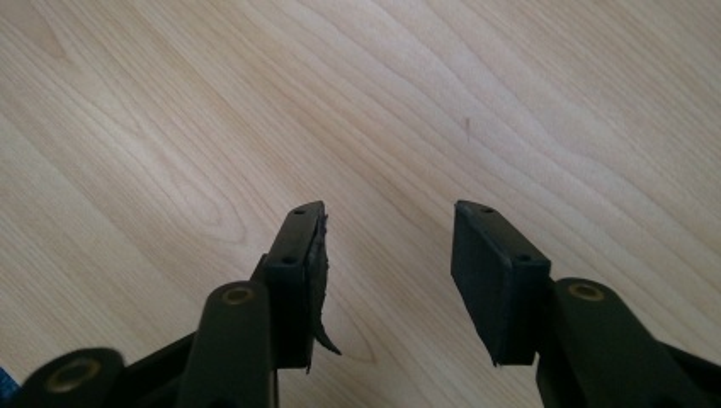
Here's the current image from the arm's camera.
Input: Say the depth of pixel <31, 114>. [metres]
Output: ~0.17 m
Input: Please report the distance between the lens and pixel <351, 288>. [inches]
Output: ~6 in
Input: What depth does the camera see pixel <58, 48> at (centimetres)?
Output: ~17 cm
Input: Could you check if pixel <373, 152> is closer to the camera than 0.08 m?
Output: no
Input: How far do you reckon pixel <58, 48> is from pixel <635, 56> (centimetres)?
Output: ~25 cm
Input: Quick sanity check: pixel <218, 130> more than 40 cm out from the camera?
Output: no
